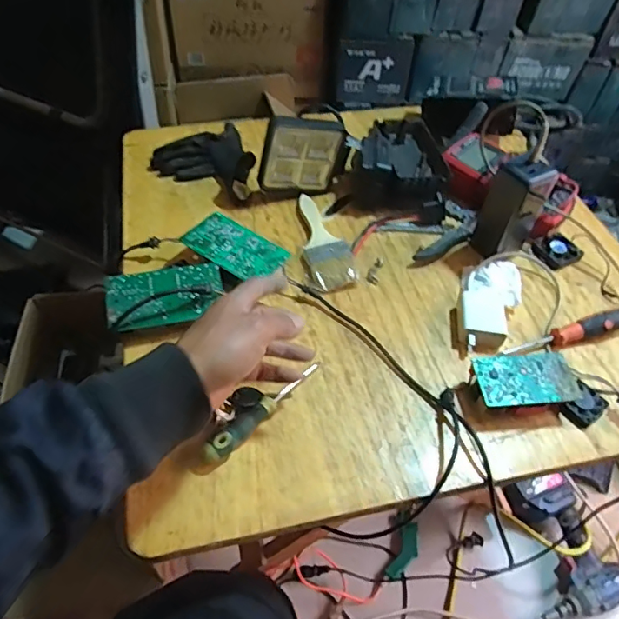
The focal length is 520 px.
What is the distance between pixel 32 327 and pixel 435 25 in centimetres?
110.0

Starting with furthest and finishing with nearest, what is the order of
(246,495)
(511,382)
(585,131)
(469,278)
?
(585,131) → (469,278) → (511,382) → (246,495)

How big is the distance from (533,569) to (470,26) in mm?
1160

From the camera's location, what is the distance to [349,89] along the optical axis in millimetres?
1291

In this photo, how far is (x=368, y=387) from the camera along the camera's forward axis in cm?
54.4

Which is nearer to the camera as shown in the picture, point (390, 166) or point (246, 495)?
point (246, 495)

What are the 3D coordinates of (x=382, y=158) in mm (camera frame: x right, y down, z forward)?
(96, -198, 680)

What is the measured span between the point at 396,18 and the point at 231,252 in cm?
85.9

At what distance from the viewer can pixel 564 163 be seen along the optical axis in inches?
58.47

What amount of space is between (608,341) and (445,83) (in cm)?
46.2

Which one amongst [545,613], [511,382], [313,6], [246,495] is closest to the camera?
[246,495]

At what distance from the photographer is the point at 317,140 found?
69.2 centimetres

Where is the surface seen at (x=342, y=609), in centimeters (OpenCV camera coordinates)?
(5.7, 50.8, 87.4)

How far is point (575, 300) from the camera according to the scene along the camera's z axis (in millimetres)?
637

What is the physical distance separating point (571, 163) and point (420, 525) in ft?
3.761

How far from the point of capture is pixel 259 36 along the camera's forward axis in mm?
1235

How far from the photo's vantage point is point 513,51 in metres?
1.254

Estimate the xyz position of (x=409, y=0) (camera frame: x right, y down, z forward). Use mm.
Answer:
(222, -685, 1145)

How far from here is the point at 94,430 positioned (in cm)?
32.3

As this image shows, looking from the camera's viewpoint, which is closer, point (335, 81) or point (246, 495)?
point (246, 495)

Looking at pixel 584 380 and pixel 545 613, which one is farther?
pixel 545 613

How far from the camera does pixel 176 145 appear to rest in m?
0.771

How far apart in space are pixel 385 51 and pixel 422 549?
1.085 meters
